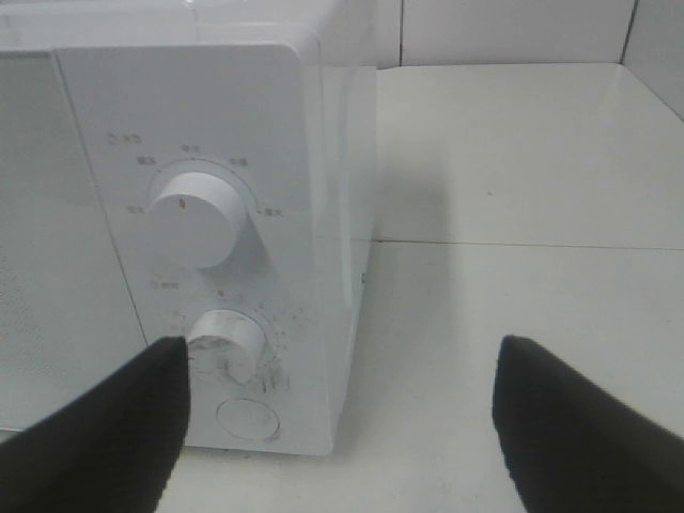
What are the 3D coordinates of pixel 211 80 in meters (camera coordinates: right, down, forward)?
(-0.047, -0.057, 0.195)

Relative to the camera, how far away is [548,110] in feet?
2.653

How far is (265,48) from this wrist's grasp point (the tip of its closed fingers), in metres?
0.122

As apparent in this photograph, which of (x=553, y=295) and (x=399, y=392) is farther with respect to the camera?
(x=553, y=295)

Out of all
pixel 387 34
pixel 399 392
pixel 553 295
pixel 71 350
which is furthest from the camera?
pixel 387 34

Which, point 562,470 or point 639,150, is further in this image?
point 639,150

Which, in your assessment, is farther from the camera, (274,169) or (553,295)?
(553,295)

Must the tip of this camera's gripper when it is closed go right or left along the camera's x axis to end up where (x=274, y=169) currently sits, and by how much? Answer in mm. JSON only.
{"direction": "left", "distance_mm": 27}

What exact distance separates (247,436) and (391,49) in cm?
84.3

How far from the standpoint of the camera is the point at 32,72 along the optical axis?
203 millimetres

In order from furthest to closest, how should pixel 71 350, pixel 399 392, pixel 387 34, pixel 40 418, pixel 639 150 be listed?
pixel 387 34
pixel 639 150
pixel 399 392
pixel 40 418
pixel 71 350

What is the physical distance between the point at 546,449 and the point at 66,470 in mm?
77

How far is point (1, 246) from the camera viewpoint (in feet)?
0.834

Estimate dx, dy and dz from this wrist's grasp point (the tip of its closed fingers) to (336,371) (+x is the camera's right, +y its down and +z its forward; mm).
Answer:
(-3, 46, 185)

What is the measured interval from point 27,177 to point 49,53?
0.059 meters

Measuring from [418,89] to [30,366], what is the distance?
2.500 feet

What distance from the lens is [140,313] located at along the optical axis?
26.6 cm

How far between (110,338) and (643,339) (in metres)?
0.372

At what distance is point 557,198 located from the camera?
587mm

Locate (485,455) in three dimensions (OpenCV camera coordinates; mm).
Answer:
(88, 135, 329)

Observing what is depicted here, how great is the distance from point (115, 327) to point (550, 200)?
1.542 feet

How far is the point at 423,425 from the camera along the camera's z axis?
1.145ft

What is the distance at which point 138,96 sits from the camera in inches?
7.98

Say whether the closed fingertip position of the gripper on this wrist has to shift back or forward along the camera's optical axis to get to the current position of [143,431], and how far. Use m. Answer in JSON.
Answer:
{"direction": "back", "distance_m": 0.026}

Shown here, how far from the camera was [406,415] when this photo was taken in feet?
1.167

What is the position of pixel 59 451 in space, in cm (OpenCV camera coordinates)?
(-3.8, 2.9, 7.3)

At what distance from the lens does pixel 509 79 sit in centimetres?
94.3
